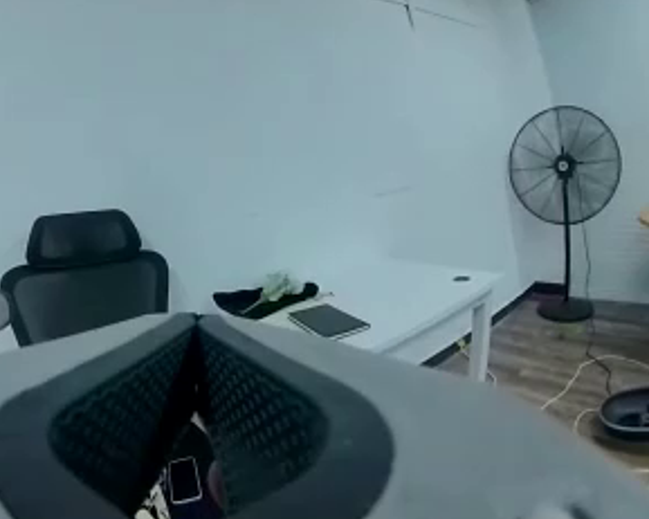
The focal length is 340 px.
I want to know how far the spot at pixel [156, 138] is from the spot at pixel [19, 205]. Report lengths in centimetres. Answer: 53.2
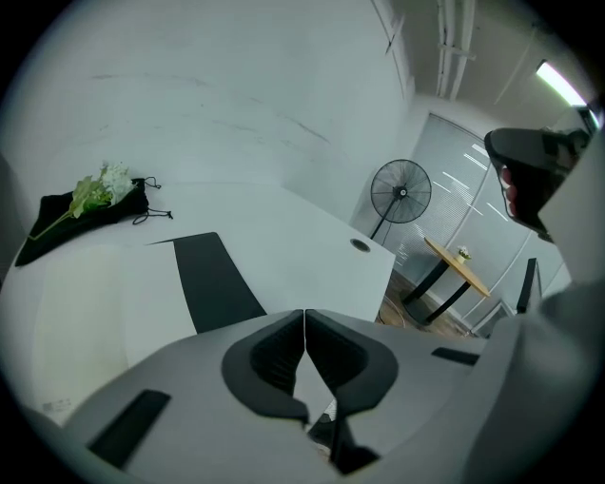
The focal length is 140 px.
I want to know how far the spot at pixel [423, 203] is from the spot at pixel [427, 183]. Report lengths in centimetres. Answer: 24.2
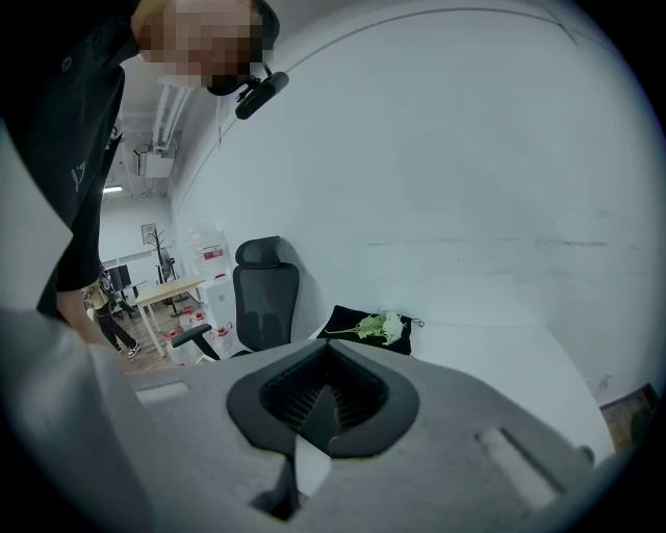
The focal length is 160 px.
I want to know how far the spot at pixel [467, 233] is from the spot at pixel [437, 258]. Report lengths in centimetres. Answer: 12.8
